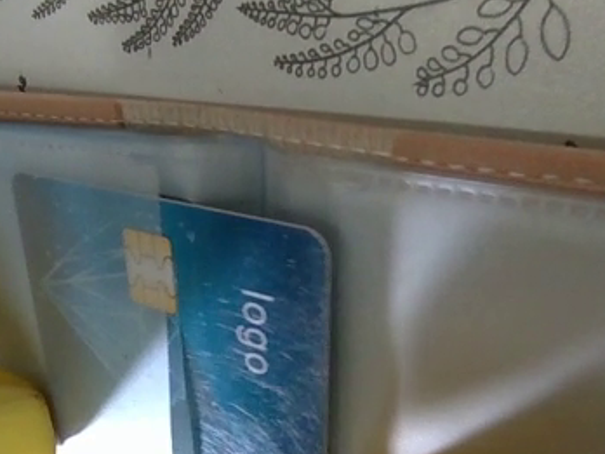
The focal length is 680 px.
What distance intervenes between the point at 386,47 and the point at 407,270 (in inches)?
0.98

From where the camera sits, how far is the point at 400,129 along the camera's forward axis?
0.259ft

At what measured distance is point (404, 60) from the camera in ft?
0.253

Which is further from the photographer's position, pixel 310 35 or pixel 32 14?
pixel 32 14

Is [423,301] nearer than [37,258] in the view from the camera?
Yes

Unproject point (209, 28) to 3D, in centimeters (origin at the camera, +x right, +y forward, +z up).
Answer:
(-1.2, 8.9, 2.5)

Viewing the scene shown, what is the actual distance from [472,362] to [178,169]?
44 mm

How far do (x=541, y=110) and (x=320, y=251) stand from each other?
0.092ft

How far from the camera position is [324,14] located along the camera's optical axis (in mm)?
80

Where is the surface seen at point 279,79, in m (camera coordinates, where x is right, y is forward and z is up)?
(-0.003, 0.086, 0.018)

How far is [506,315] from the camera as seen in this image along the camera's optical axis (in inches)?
2.97

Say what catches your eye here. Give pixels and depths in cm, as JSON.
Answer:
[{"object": "teal-blue card", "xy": [254, 392], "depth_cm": 9.2}]

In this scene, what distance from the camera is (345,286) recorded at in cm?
8.3

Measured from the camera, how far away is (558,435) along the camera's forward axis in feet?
0.252

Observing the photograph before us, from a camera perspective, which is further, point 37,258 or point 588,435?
point 37,258

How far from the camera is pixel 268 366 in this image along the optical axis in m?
0.089

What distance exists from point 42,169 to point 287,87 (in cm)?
4.2

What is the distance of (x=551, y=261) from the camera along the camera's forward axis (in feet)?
0.238
